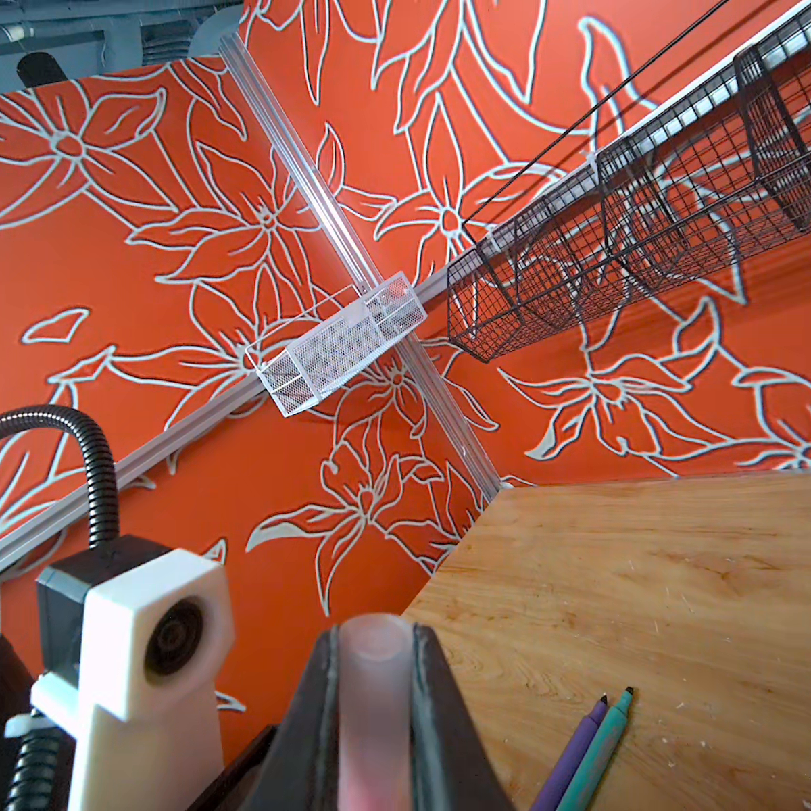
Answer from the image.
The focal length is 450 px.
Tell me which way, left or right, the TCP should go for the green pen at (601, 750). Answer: Right
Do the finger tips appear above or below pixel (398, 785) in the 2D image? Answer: Above
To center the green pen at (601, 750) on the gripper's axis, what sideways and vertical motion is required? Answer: 18.8cm to the right; 32.8cm down
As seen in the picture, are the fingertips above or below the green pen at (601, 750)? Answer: Above
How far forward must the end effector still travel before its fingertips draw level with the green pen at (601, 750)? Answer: 14.6cm
